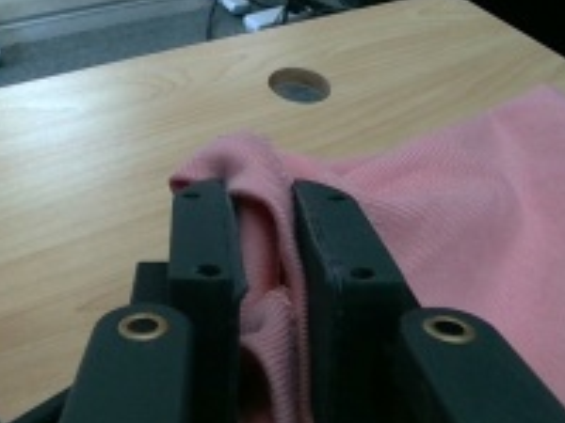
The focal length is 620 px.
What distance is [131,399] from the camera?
0.195 ft

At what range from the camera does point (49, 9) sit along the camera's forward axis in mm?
1727

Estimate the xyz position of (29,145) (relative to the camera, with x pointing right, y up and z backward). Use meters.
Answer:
(-0.167, 0.044, -0.388)

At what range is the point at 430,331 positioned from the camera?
0.246ft

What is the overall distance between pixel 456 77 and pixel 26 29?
146.8cm

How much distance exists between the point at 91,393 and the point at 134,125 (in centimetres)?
37.7

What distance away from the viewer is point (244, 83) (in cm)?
47.6

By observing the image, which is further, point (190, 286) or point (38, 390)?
point (38, 390)

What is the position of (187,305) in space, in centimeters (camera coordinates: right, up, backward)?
(-1.2, -1.2, -7.9)

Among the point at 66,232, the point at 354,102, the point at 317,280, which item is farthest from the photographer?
the point at 354,102

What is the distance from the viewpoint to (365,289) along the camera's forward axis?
7.9 centimetres

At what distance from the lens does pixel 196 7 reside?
72.73 inches

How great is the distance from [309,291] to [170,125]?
350 millimetres

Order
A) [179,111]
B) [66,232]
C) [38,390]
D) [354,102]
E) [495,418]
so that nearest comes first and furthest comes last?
[495,418], [38,390], [66,232], [179,111], [354,102]

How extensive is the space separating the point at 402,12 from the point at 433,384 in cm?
57.9

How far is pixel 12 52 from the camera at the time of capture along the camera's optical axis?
155.0 centimetres

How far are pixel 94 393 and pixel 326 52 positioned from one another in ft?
1.618

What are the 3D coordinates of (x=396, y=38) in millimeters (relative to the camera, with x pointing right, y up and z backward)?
(100, 155, -559)

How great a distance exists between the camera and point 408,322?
0.076 meters

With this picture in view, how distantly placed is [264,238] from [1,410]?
211 mm

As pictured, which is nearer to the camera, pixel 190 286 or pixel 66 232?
pixel 190 286

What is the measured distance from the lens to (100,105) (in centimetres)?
42.8
